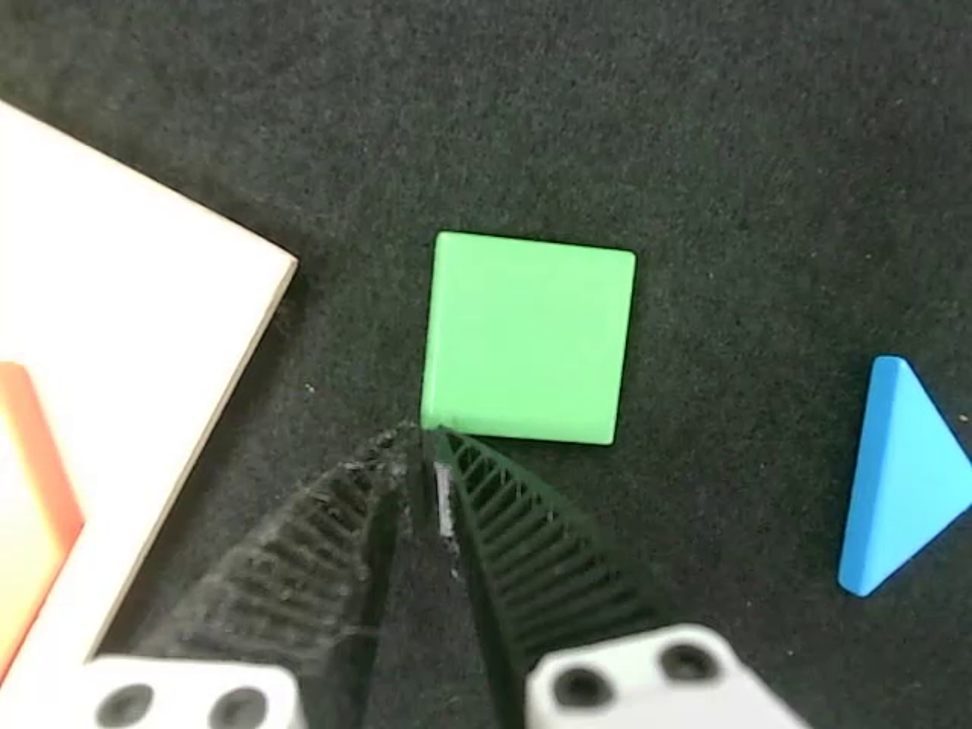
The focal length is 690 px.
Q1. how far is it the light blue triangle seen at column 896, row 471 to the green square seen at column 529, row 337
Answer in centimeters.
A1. My estimate is 8 cm.

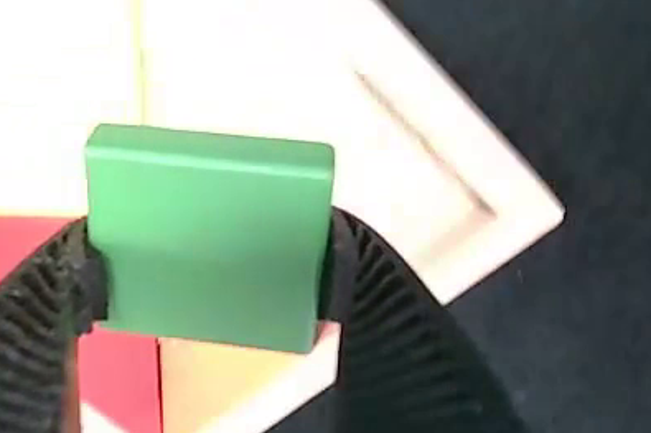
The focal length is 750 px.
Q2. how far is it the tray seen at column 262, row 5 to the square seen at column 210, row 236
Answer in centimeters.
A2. My estimate is 6 cm.

